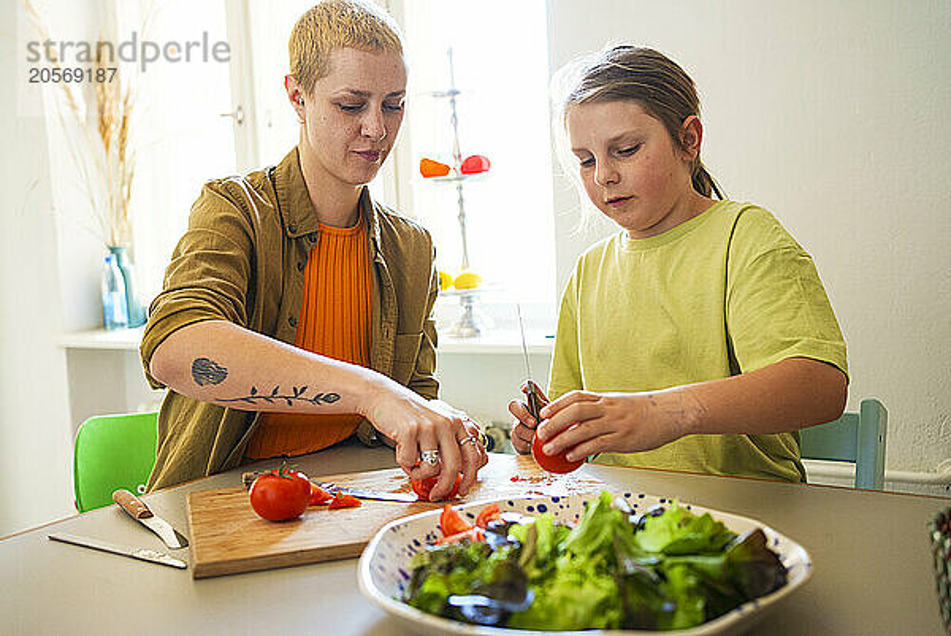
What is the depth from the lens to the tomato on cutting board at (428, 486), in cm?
113.5
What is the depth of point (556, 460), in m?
1.116
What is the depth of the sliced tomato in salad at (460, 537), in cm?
88.7
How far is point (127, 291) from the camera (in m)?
3.469
